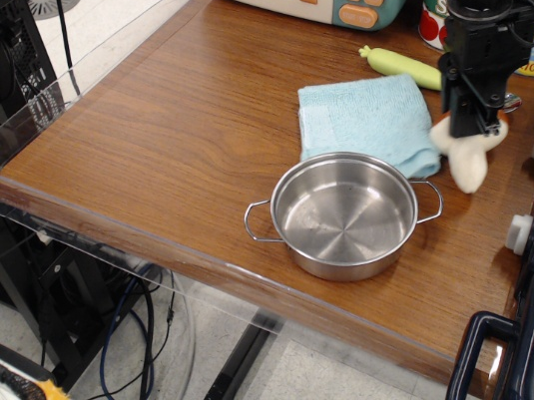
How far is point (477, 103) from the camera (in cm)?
40.5
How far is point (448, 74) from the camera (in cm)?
43.4
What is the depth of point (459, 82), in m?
0.433
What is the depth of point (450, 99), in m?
0.452
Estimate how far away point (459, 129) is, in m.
0.426
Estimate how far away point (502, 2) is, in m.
0.373
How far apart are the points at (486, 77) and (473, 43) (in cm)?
2.5
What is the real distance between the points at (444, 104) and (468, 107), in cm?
4.7
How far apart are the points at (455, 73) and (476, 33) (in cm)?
5.7
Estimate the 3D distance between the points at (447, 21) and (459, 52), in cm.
5.2
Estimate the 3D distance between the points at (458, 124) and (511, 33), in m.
0.072
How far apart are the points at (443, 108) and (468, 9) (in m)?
0.101
